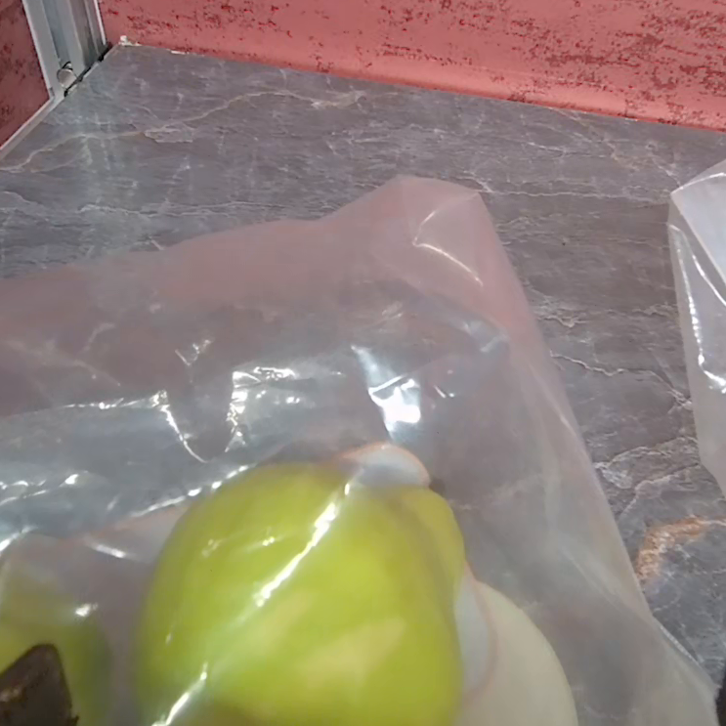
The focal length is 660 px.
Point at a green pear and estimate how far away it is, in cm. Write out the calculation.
Position in the image: (296, 654)
Opposite edges: (136, 634), (462, 660)
Size in the image = √((462 - 136)² + (660 - 634)²) = 327 px
Physical size ≈ 6.9 cm
Distance from the camera = focal length · physical size / size in the image = 660 · 6.9 / 327 = 13.9 cm
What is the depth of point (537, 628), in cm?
19.2
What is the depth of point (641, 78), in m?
0.431
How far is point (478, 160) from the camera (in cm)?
36.6
